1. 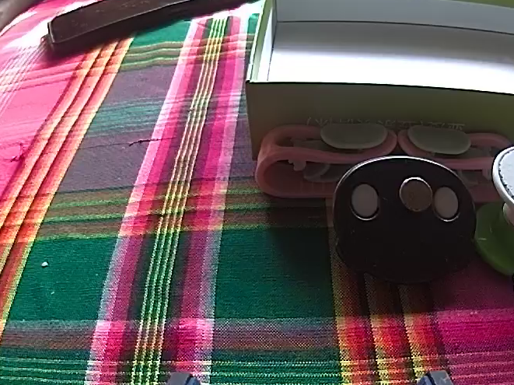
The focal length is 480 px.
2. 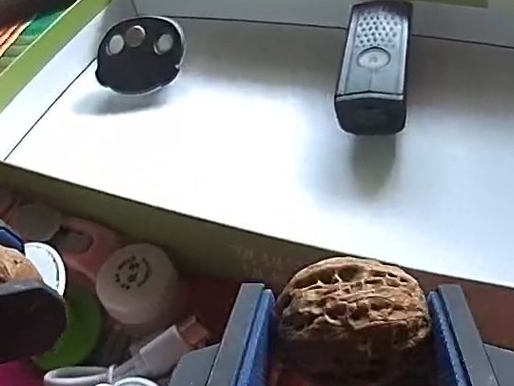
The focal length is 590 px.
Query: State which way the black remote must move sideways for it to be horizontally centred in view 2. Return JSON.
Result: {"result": "left"}
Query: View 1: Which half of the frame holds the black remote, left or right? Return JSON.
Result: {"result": "left"}
